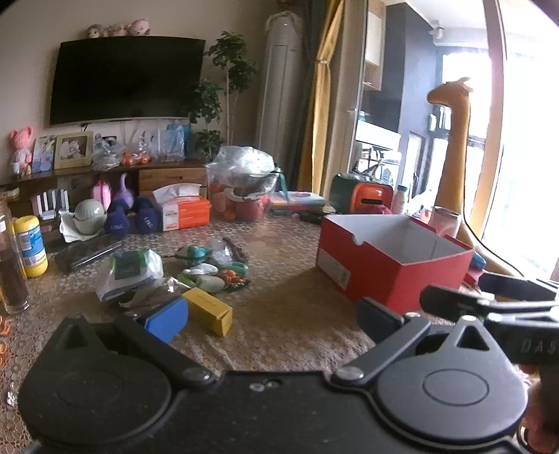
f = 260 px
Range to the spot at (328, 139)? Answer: around 180 cm
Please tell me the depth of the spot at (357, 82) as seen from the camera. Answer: around 159 cm
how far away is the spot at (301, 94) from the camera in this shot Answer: around 173 cm
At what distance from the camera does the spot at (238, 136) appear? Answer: around 193 cm
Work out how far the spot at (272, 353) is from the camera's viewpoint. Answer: around 30 cm
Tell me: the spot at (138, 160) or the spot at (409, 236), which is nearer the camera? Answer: the spot at (409, 236)
